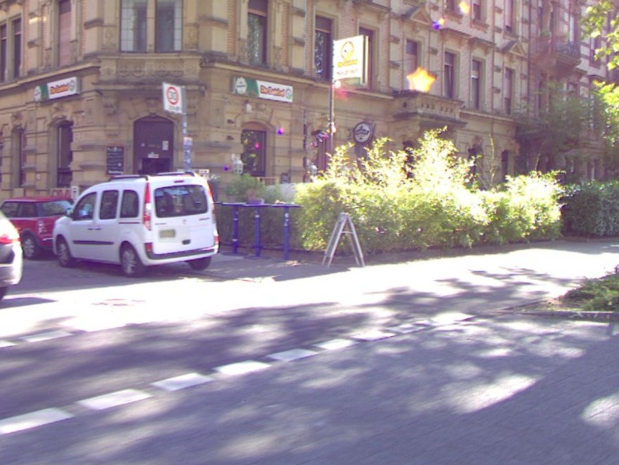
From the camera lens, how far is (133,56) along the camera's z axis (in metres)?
18.5

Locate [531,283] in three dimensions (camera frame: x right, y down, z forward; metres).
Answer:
(3.58, 0.79, 12.69)

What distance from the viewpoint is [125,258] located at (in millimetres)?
12413

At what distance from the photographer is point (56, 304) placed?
7.98 meters

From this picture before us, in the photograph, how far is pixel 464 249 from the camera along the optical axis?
18.8 metres

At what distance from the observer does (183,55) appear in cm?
1859

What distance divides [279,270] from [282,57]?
36.9 ft

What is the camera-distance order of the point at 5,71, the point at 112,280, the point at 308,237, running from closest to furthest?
the point at 112,280, the point at 308,237, the point at 5,71

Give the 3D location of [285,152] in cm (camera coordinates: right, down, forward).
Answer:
(-79, -246, 2249)

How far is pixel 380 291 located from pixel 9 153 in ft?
56.8

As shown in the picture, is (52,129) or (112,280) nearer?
(112,280)

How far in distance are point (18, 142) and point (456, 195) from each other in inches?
587

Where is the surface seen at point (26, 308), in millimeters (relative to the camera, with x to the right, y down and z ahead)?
(-3273, 867, 7666)

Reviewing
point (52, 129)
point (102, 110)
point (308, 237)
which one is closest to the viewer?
point (308, 237)

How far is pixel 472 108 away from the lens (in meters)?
31.6

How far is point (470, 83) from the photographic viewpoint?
105ft

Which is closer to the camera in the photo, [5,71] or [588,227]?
[5,71]

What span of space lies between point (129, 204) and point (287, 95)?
10531 mm

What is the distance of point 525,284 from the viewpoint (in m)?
12.5

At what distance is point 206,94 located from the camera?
64.8ft

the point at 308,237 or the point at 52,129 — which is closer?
the point at 308,237

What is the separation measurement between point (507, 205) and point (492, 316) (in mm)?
12422

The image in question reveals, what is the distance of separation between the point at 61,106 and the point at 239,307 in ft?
48.1
